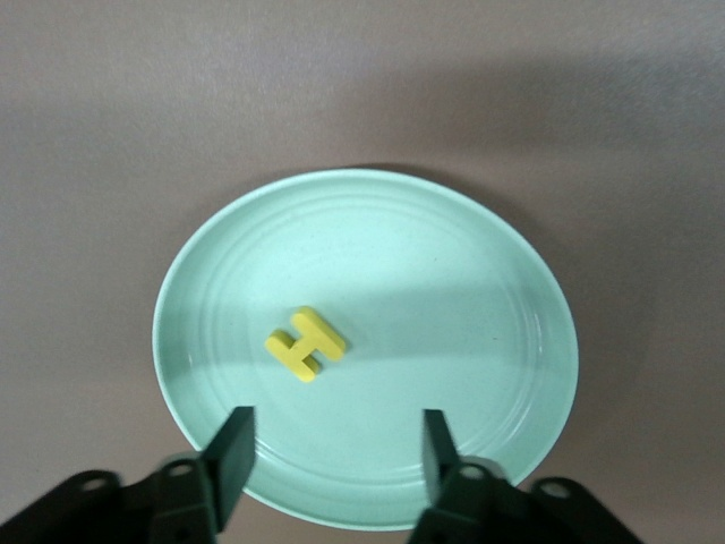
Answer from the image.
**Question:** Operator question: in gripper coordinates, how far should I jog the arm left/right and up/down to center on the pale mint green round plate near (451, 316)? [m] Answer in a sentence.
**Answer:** Aligning the claw with the pale mint green round plate near (451, 316) in the tool frame takes 0.052 meters to the right and 0.038 meters up.

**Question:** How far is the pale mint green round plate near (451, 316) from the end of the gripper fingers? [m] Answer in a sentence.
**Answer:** From the end effector fingertips to the pale mint green round plate it is 0.084 meters.

